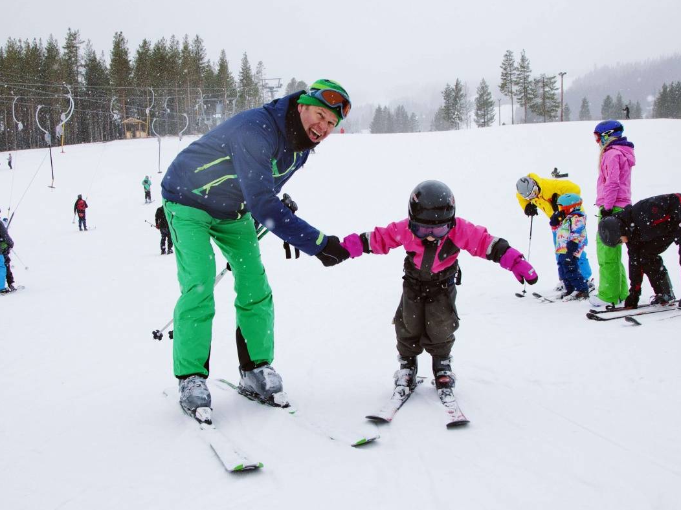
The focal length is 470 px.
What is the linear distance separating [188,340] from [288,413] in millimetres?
779

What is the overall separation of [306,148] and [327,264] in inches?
33.0

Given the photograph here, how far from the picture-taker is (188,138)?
4941 centimetres

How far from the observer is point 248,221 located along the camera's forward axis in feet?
10.9

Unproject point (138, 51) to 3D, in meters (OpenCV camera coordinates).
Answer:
(-23.61, -23.84, 55.89)

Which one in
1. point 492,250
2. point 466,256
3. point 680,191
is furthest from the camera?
point 680,191

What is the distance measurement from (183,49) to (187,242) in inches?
2661

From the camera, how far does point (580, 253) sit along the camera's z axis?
6.29 m

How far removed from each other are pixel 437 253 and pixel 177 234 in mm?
1708

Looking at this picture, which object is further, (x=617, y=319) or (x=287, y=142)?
(x=617, y=319)

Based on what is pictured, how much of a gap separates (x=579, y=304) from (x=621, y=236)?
1279 millimetres

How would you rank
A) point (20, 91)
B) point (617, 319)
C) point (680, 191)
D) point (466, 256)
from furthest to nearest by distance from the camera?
point (20, 91), point (680, 191), point (466, 256), point (617, 319)

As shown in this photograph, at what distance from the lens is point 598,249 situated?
5.82 m

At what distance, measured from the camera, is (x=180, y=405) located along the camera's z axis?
3057 millimetres

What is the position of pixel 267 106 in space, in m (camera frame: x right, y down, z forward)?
(-0.47, -0.97, 3.08)

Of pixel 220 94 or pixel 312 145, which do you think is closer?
pixel 312 145

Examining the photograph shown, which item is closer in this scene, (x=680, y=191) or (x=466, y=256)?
(x=466, y=256)

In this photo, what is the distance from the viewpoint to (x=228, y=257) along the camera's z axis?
3.37 metres

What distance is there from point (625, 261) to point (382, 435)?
8152mm

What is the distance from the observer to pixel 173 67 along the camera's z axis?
58.8 metres

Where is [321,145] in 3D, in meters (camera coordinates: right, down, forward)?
(-1.29, -7.44, 31.87)

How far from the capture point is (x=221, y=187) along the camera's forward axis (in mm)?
3010

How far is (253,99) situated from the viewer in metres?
69.6
